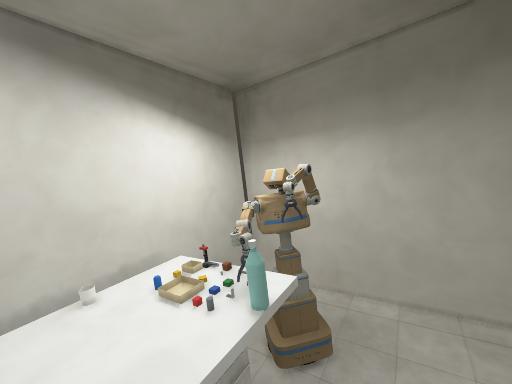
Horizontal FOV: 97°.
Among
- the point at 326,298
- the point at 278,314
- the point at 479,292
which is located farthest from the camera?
the point at 326,298

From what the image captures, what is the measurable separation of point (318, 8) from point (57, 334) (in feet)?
8.371

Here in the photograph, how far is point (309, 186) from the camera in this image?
1.825 m

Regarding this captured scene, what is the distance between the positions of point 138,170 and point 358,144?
2145 millimetres

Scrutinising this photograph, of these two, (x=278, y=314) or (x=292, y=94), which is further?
(x=292, y=94)

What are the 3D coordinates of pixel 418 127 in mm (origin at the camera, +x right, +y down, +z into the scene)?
(1484, -589, 2062)

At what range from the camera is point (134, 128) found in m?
1.926

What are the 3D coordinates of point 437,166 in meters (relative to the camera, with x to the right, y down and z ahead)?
(1.629, -0.229, 2.026)

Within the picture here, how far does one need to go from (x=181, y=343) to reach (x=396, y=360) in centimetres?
171.9

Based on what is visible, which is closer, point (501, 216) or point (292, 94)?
point (501, 216)

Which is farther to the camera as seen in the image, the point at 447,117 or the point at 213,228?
the point at 213,228

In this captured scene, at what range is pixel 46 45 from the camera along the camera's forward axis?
1478 mm

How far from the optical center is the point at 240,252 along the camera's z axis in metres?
3.014

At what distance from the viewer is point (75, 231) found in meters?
1.558

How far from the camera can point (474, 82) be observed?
182.2 centimetres

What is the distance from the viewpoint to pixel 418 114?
2049mm

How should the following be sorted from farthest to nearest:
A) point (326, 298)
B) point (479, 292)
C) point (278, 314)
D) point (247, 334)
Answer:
point (326, 298)
point (479, 292)
point (278, 314)
point (247, 334)

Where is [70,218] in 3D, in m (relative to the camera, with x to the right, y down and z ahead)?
(-1.264, 0.181, 1.539)

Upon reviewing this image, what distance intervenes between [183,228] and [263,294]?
1424 mm

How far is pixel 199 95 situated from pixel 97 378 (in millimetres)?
2471

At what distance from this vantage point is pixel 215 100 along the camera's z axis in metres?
2.757

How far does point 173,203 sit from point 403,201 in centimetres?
224.9

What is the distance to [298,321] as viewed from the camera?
182.7 cm
